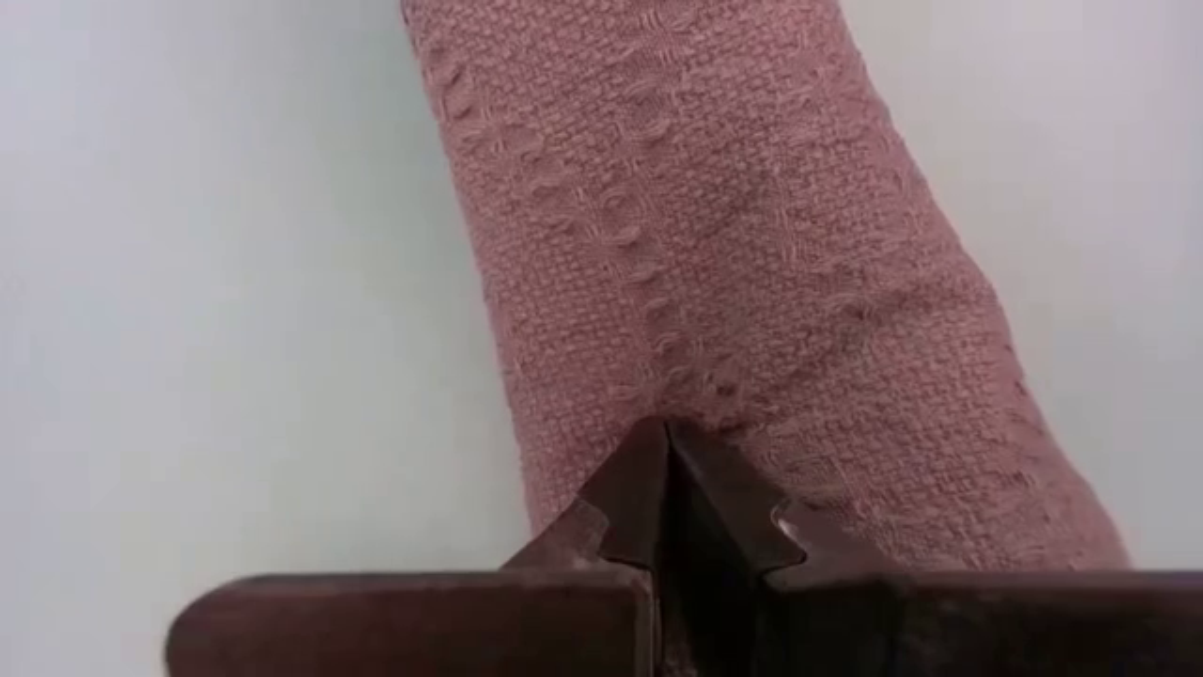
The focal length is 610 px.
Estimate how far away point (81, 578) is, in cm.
10.7
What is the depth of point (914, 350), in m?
0.093
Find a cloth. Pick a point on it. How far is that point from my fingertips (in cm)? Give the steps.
Where the fingertips would meet: pixel (663, 450), depth ≈ 11.0 cm
Cloth: pixel (737, 284), depth ≈ 9.8 cm
Ahead = object depth - fingertip depth = 9.8 - 11.0 = -1.2 cm
Right of the fingertips ≈ 1.1 cm
Down from the fingertips ≈ -2.9 cm
Total distance = √(ahead² + right² + down²) = √((-1.2)² + 1.1² + (-2.9)²) = 3.3 cm
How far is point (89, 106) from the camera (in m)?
0.120
